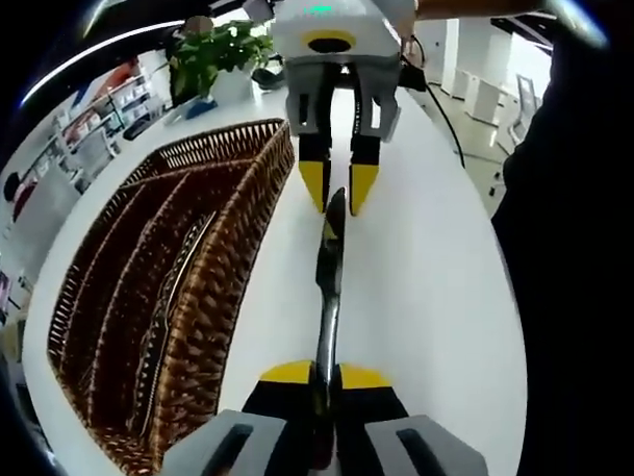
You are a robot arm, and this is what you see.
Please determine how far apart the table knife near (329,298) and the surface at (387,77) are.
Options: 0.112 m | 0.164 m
0.164 m
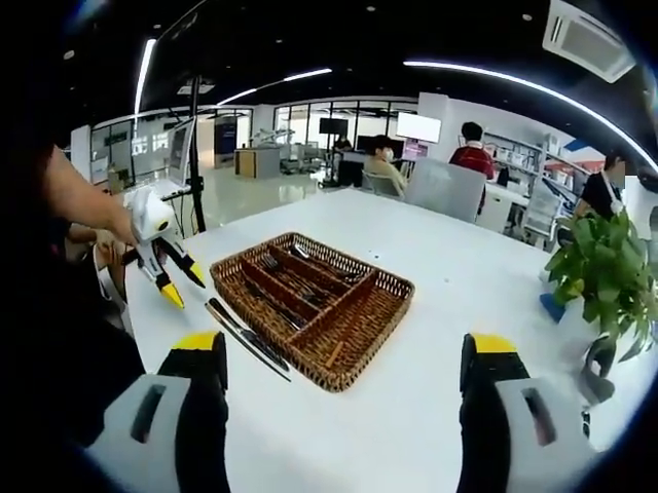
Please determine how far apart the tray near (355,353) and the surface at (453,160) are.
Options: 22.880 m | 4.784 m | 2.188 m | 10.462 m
2.188 m
